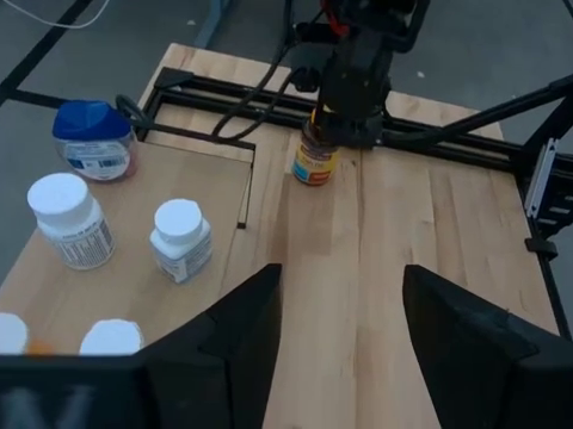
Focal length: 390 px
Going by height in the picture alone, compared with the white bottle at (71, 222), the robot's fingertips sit lower.
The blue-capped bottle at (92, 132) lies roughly 36.2 centimetres from the fingertips.
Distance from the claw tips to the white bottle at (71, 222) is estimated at 29.7 centimetres.
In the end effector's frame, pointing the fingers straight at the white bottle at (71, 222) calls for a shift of 21.2 centimetres left and 5.6 centimetres down.
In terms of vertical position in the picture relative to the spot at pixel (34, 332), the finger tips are further up.
